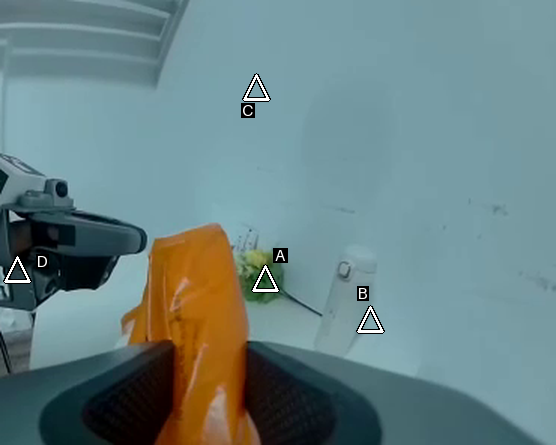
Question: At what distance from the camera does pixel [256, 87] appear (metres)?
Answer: About 0.599 metres.

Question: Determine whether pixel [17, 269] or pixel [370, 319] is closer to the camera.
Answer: That's pixel [17, 269].

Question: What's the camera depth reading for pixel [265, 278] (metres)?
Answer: Depth: 0.540 metres.

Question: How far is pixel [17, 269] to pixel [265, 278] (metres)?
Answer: Looks like 0.480 metres.

